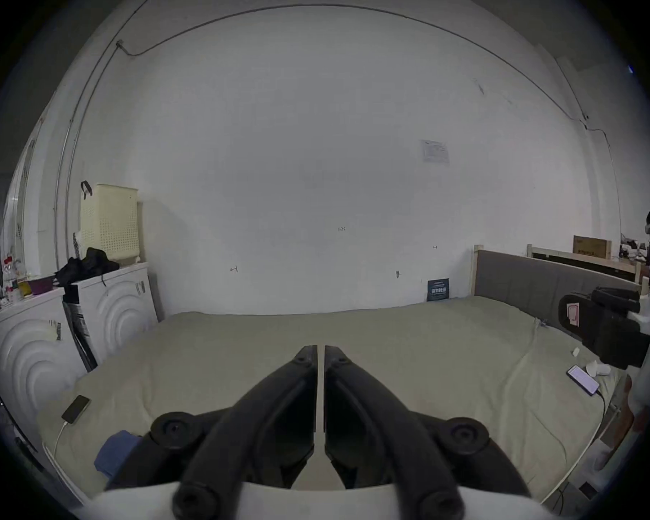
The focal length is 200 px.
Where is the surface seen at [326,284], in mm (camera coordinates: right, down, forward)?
(8, 142, 1188)

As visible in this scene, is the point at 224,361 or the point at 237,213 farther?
the point at 237,213

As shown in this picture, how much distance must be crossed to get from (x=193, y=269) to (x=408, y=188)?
143.9cm

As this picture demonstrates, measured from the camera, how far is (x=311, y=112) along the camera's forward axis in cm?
104.3

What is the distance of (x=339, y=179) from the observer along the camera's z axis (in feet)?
3.67

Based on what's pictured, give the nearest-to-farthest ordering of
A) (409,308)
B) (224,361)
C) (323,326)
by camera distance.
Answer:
(224,361), (323,326), (409,308)

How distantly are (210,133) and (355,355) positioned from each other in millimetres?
1469

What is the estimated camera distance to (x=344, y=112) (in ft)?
3.47

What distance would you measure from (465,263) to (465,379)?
1024 mm

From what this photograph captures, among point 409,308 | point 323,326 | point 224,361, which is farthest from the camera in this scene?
point 409,308

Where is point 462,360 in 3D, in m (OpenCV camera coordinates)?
(0.485, 0.351, 0.558)

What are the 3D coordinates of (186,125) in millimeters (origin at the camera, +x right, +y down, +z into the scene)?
(-934, -919, 979)

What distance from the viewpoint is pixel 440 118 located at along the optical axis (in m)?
1.10

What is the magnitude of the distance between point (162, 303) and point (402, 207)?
68.70 inches

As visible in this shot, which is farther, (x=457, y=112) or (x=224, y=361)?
(x=457, y=112)

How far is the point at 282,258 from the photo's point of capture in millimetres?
1153

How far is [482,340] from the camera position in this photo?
2.086 feet

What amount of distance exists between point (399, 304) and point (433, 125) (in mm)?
1268

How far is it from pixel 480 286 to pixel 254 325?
141.6 cm

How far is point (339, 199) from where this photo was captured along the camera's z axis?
1.13 m

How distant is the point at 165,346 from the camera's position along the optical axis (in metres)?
0.68

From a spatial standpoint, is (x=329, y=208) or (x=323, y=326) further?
(x=329, y=208)

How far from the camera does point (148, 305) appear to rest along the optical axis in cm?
95.2
